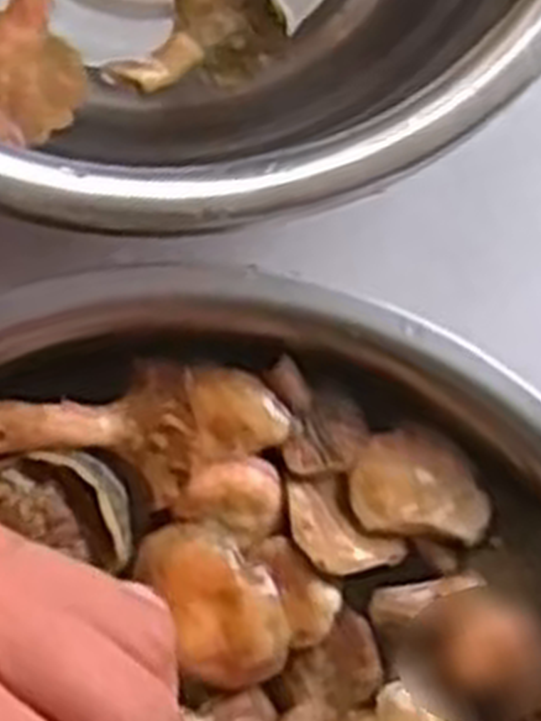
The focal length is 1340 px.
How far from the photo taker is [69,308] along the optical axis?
0.42 metres

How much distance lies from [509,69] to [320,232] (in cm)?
13.9

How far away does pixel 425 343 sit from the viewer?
43.2 cm

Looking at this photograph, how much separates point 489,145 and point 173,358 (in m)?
0.19

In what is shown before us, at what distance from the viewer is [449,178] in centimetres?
55.9

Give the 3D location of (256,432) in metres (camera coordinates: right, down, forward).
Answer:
(-0.005, 0.023, 0.453)

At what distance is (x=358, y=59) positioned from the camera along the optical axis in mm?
495

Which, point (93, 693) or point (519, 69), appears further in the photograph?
point (519, 69)

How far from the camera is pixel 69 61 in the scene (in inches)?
18.22

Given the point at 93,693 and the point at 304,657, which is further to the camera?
the point at 304,657

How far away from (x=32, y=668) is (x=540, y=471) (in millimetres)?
214

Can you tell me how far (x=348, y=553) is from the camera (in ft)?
1.48

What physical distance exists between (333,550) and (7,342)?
0.12 meters

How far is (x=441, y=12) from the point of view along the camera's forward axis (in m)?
0.49

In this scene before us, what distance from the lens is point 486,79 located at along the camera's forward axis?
42.5 cm

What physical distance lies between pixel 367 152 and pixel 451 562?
0.454 feet

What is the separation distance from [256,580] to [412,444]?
2.69 inches

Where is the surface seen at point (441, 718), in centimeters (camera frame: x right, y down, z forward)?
(5.3, 11.2, 45.7)

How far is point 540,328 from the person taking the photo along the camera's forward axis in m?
0.55

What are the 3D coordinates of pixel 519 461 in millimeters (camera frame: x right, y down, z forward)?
(78, 31, 447)
